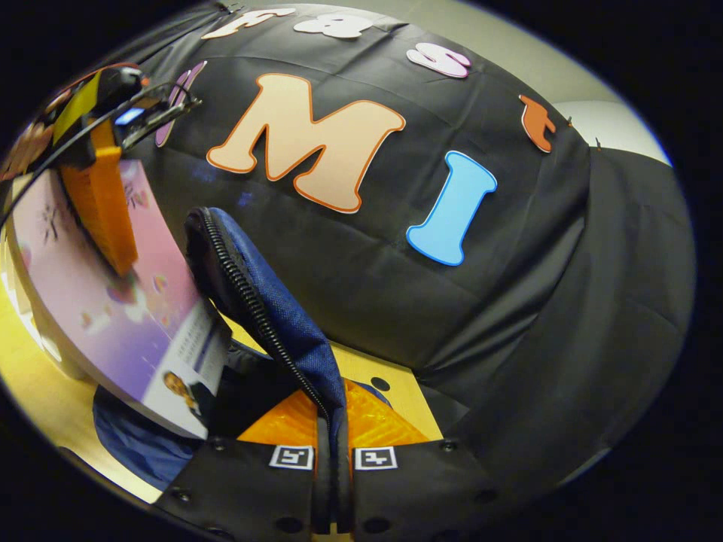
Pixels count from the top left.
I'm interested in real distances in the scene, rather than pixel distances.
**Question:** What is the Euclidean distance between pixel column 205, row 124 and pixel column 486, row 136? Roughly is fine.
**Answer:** 693 mm

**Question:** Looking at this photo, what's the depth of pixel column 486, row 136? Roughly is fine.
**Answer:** 465 mm

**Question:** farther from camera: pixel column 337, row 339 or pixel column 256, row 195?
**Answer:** pixel column 337, row 339

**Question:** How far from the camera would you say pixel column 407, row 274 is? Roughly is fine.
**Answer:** 542 mm

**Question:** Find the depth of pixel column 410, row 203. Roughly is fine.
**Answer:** 496 mm

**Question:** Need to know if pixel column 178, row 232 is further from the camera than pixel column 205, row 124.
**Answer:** yes

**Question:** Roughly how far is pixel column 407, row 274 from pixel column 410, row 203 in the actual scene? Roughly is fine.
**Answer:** 178 mm

